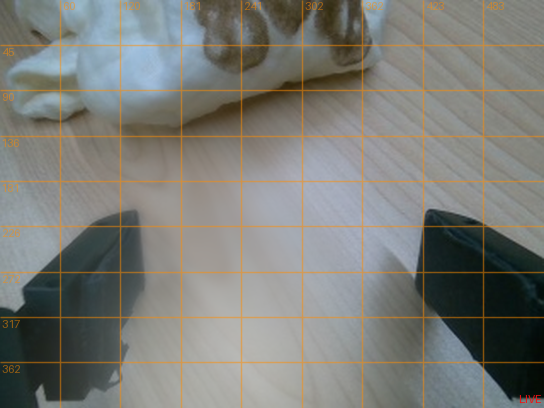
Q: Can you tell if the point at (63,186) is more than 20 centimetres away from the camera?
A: No
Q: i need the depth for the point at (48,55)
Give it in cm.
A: 12.5 centimetres
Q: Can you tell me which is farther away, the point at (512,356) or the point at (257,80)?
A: The point at (257,80)
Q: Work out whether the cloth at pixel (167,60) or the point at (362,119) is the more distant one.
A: The point at (362,119)
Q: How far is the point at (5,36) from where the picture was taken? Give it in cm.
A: 14.3 centimetres
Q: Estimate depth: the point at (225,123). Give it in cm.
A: 12.9 centimetres
